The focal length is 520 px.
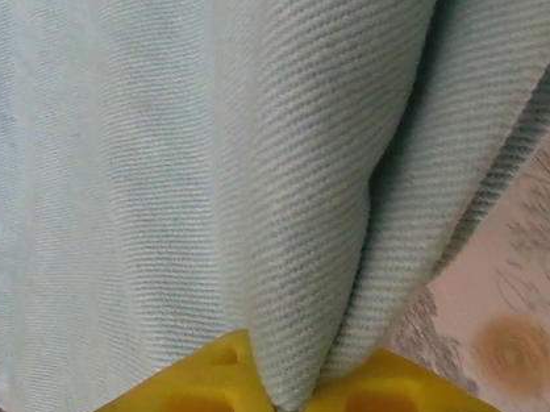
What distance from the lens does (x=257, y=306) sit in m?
0.071

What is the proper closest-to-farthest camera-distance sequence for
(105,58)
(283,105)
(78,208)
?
(283,105) → (105,58) → (78,208)

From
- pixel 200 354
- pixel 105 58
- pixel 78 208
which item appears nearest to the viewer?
pixel 200 354

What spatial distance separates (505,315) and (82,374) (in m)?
0.215

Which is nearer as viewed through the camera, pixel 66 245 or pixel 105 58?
pixel 105 58

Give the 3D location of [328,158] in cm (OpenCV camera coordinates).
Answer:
(0.7, -0.6, 6.3)

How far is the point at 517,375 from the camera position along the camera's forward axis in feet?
0.899

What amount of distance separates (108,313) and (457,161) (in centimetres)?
13.0

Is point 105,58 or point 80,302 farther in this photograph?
point 80,302

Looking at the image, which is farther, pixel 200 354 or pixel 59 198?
pixel 59 198

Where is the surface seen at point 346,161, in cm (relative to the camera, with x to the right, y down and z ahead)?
(0.9, -0.6, 6.4)

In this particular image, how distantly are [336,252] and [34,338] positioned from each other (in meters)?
0.174

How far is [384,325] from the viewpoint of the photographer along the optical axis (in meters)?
0.070

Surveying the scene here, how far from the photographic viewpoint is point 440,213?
0.065 m

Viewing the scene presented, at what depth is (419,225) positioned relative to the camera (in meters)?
0.066

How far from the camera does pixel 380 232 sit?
70mm

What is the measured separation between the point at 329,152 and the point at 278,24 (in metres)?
0.017

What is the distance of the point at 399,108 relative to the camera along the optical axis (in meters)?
0.064

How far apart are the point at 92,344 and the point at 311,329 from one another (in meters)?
0.126

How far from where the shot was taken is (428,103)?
0.064 metres

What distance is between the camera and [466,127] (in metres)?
0.062

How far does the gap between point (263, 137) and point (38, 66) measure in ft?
0.514

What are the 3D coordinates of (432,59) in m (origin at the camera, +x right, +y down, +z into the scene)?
(0.020, -0.019, 0.064)
